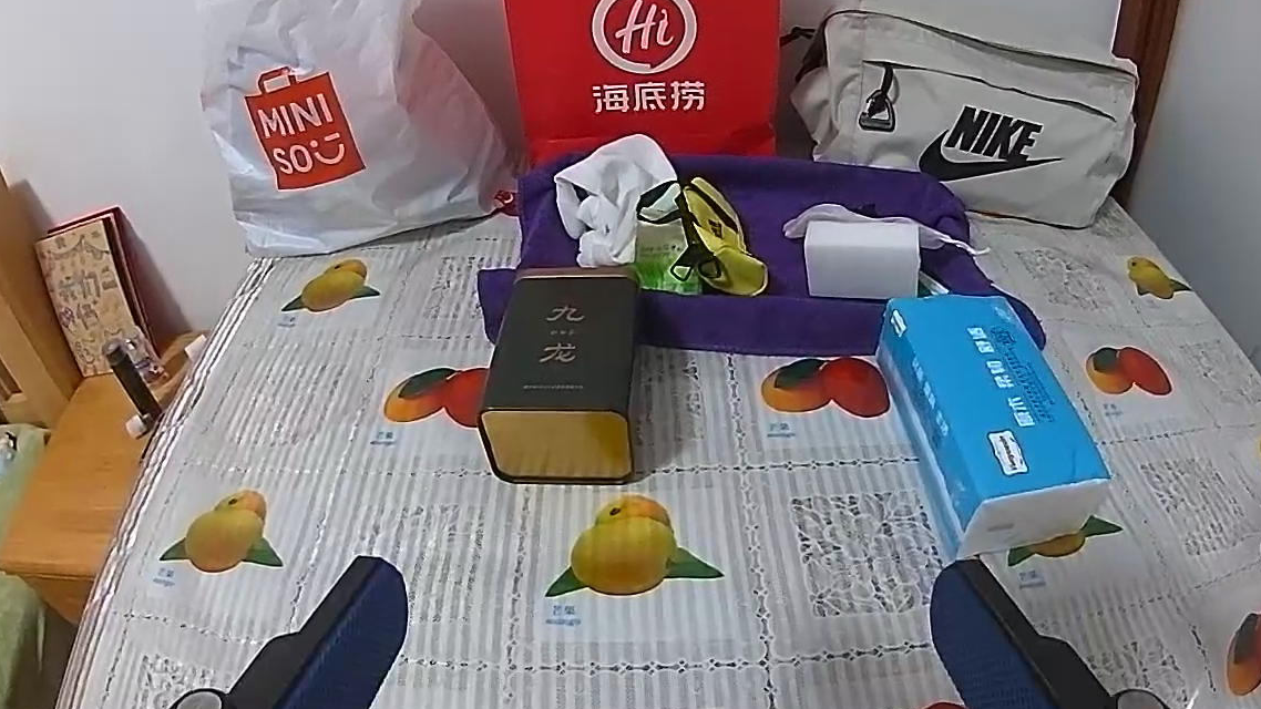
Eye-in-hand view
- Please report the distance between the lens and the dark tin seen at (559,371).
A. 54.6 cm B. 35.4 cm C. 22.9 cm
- B
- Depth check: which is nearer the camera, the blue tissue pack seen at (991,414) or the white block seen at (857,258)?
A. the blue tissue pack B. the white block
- A
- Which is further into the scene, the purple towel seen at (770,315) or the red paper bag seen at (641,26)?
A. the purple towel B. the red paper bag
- B
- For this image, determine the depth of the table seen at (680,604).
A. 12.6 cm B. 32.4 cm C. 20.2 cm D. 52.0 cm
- B
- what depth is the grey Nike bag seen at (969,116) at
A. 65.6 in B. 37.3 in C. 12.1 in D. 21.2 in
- D
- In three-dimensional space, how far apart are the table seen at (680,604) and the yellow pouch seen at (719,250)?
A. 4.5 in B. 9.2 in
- B
